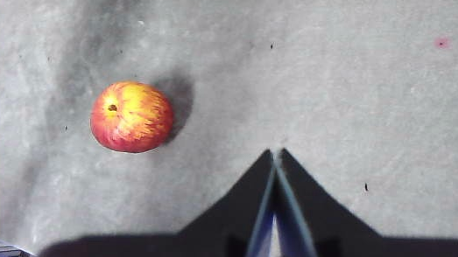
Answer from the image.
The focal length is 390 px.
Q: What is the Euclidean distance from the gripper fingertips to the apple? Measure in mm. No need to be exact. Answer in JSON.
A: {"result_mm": 281}
